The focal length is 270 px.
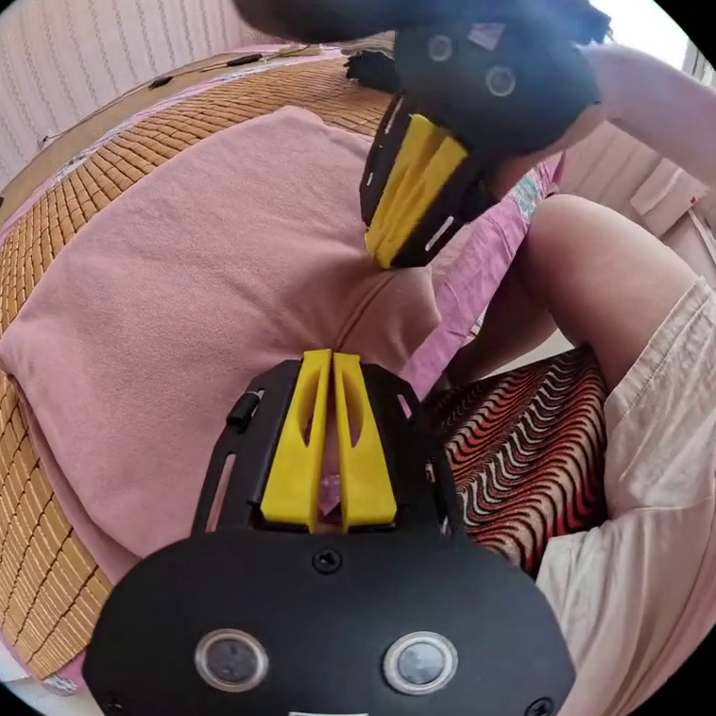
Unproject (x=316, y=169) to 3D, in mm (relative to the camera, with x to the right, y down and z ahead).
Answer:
(-38, -187, 223)

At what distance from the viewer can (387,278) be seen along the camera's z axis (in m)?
0.189

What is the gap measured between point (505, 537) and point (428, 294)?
0.201 m

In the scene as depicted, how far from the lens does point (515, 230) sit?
31.8 centimetres

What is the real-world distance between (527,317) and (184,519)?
0.517 metres

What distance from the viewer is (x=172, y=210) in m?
0.179

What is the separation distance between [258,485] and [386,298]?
0.505 ft

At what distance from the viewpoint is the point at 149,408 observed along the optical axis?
0.155 meters

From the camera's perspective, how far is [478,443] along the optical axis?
29.7 centimetres

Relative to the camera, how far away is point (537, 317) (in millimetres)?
384

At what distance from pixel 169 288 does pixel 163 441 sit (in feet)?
0.376

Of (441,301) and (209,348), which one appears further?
(441,301)

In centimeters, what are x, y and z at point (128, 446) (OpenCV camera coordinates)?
(-17.0, 6.8, 14.7)

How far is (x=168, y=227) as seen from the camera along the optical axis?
17.5cm

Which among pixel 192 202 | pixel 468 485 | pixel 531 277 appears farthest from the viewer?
pixel 531 277

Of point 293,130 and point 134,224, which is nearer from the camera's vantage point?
point 134,224

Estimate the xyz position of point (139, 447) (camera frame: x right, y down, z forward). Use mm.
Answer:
(-161, 68, 149)

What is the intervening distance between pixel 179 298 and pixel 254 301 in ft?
0.193

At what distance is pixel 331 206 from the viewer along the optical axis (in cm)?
21.4

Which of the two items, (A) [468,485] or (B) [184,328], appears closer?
(B) [184,328]

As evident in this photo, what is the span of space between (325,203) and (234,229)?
8.3 cm

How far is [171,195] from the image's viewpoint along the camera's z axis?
0.596ft

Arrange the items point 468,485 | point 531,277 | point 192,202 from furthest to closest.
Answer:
point 531,277 → point 468,485 → point 192,202
